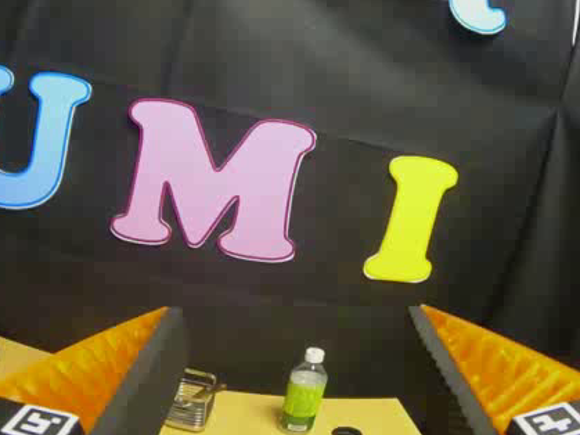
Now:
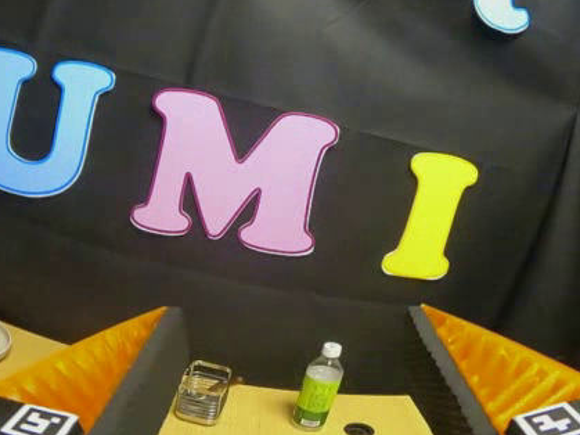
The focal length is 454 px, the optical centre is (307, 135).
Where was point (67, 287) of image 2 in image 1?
[51, 297]
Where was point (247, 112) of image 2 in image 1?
[223, 121]
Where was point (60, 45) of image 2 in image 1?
[36, 56]
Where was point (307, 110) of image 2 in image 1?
[284, 116]
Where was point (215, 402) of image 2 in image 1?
[201, 408]
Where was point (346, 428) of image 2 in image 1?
[334, 432]
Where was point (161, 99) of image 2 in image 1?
[137, 108]
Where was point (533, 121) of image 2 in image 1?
[512, 121]
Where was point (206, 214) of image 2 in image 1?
[186, 222]
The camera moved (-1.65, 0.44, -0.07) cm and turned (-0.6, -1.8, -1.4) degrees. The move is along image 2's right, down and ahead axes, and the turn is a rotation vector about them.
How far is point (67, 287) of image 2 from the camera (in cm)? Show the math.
Same point in image 1: (51, 297)
Lens distortion: too large to triangulate
Estimated depth ≈ 77.0 cm
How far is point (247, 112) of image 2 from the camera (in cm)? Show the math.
Same point in image 1: (223, 121)
Lens distortion: small
Without the rotation = (223, 121) rotated by (0.6, 1.8, 1.4) degrees = (238, 114)
Disparity in x = 238 - 247 = -9 px, too small to triangulate
Estimated depth ≈ 84.2 cm
